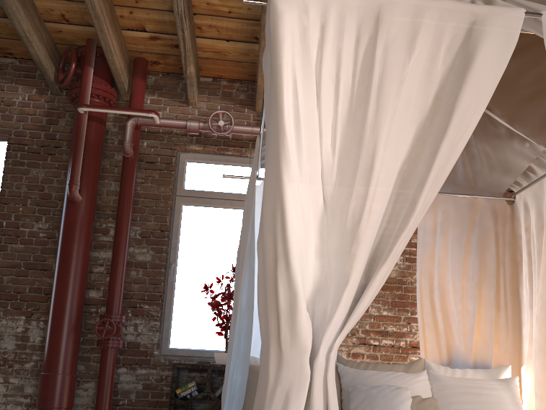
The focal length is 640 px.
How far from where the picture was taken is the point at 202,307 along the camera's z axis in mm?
5448

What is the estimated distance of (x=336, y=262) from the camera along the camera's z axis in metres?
1.98

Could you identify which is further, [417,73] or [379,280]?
[417,73]

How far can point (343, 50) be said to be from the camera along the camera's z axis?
6.97 ft

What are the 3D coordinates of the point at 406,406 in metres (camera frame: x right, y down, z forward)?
(0.77, 1.16, 3.56)

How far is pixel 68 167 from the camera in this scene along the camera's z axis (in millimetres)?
5327

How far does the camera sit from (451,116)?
2044 millimetres

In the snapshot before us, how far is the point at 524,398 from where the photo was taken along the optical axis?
394cm

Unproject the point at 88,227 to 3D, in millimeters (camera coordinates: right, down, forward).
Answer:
(-1477, 188, 5218)

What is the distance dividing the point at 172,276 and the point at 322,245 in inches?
143

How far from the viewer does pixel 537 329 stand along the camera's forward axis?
3695mm

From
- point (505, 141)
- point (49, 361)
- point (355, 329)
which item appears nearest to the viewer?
point (505, 141)

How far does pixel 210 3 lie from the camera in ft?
15.7

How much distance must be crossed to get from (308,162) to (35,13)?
3.74 m

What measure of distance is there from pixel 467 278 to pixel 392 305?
1292 millimetres

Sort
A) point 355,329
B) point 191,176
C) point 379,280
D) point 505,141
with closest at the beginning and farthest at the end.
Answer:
point 379,280, point 505,141, point 355,329, point 191,176

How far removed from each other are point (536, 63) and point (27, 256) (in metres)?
4.15

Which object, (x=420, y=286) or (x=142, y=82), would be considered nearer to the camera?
(x=420, y=286)

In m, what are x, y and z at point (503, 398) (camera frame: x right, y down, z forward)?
(1.42, 1.19, 3.76)

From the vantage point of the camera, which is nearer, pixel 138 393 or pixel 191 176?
pixel 138 393

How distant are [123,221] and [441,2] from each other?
3.65 meters

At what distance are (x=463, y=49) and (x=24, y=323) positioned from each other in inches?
171

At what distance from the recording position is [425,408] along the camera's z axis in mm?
3610
